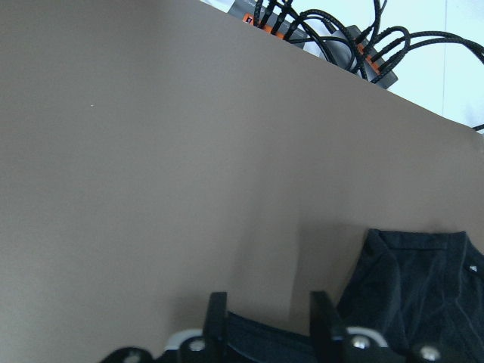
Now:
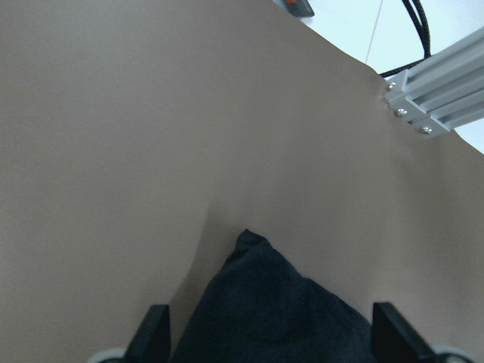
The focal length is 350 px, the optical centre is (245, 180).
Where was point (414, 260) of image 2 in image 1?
out of view
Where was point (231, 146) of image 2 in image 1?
[380, 217]
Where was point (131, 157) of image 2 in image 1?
[315, 240]
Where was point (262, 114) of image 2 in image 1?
[395, 185]
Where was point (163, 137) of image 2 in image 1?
[332, 219]
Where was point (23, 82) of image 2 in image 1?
[236, 196]
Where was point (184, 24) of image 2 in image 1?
[326, 124]
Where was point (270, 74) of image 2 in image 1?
[393, 150]
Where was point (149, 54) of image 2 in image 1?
[308, 154]
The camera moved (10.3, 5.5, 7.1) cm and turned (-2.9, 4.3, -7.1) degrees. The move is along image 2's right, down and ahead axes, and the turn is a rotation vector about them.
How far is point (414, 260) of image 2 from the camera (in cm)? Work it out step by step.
In image 1: out of view, so can't triangulate
Depth by eye ≈ 30.3 cm
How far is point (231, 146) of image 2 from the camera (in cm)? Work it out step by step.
In image 1: (380, 217)
Lens distortion: small
With the camera's turn undone = (380, 217) rotated by (2.9, -4.3, 7.1) degrees = (346, 213)
Parallax in x = 346 − 231 = 115 px
Pixels from centre = 346 − 245 = 101 px
Depth = (focal length × move right − pixels from centre × move ahead) ÷ parallax = (350 × 10.3 − 101 × 7.1) ÷ 115 = (3605 − 717.1) ÷ 115 = 2887.9 ÷ 115 = 25.1 cm
